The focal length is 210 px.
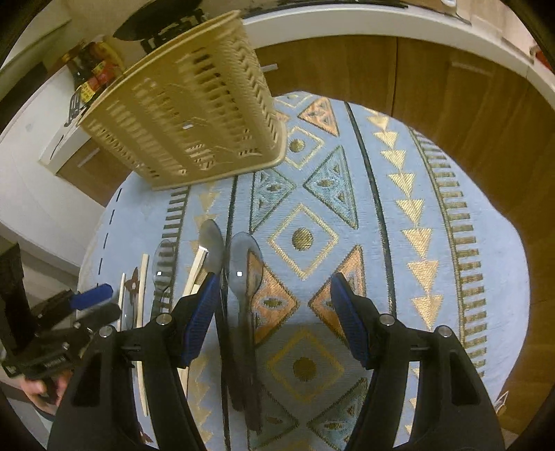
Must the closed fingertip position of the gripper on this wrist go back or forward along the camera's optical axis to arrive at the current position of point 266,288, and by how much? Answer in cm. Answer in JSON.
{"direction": "forward", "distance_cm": 3.3}

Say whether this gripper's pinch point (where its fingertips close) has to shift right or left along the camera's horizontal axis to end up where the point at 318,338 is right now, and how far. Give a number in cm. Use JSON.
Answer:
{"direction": "right", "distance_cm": 2.9}

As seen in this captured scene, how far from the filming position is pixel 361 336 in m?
0.073

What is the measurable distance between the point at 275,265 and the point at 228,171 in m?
0.111

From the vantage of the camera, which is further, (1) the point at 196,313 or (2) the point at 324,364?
(2) the point at 324,364

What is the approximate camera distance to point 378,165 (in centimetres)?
17.6

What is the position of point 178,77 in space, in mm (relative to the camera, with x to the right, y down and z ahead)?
(-68, -102, 109)

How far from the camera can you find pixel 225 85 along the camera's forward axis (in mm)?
124

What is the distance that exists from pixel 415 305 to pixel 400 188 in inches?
3.88

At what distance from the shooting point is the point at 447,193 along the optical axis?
14.5 cm

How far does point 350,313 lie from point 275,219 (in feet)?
0.369

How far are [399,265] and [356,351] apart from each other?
89 millimetres

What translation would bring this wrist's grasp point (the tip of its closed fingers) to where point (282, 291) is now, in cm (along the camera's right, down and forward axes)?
(0.3, 1.4, 2.9)

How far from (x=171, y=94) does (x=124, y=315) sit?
0.238 m

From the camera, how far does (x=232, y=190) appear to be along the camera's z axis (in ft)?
0.692

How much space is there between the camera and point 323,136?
0.206 m

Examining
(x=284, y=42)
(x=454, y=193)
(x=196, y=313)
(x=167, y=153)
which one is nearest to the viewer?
(x=196, y=313)

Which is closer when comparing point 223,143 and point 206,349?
point 206,349

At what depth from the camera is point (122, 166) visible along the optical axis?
46.8 cm

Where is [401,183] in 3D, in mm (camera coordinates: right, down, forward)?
(110, -38, 163)

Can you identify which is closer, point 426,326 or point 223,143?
point 426,326

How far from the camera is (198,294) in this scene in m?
0.095

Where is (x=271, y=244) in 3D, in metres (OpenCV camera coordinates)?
(-0.004, 0.015, 0.176)

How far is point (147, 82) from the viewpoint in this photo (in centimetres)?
10.6

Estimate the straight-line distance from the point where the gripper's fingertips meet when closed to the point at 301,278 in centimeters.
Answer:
3.4

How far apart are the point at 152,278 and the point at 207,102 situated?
181mm

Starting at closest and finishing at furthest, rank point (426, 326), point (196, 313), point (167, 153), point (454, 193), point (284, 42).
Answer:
1. point (196, 313)
2. point (426, 326)
3. point (454, 193)
4. point (167, 153)
5. point (284, 42)
